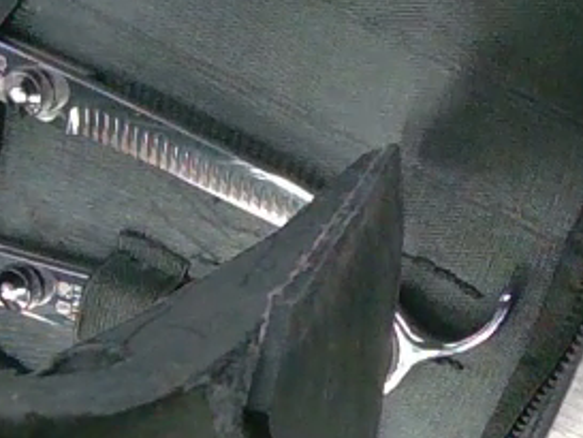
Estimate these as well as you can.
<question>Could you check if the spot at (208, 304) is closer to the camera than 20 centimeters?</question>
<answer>Yes</answer>
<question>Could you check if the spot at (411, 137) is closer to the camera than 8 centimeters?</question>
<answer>No</answer>
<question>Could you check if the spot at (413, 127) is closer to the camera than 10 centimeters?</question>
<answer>No</answer>
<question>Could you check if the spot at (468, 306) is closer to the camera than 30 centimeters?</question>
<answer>Yes</answer>
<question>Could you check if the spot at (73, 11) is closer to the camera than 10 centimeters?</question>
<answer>No</answer>
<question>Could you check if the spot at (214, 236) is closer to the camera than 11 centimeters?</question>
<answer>No</answer>
